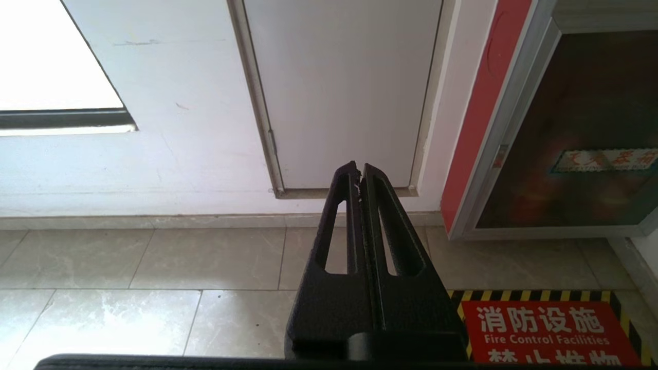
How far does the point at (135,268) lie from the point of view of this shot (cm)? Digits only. 138
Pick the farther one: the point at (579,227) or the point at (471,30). point at (579,227)
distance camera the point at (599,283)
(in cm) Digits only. 123
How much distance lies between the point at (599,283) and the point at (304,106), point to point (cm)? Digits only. 126
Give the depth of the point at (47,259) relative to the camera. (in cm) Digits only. 142
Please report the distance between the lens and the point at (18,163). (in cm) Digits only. 125
